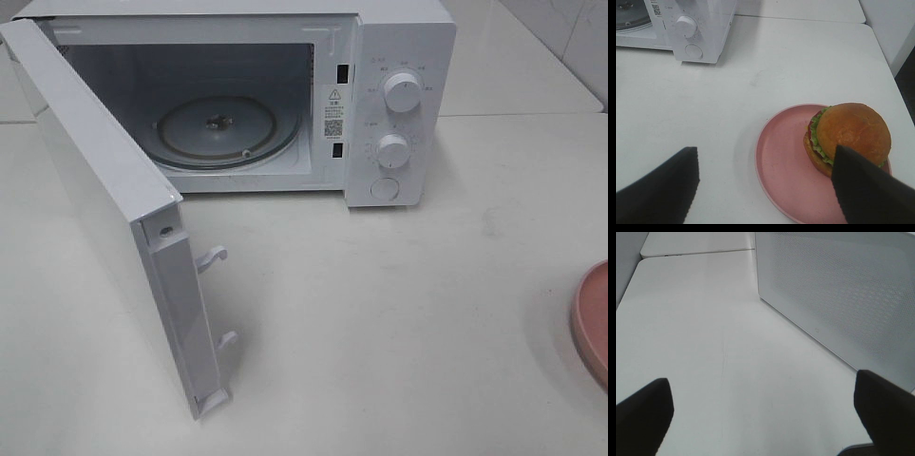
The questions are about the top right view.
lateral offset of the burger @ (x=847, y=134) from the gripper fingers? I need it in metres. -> right: 0.110 metres
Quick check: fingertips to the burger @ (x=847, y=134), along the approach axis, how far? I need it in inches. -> approx. 6.5 inches
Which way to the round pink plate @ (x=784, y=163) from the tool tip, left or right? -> right
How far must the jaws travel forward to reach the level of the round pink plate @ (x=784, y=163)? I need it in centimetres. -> approx. 21.7 centimetres
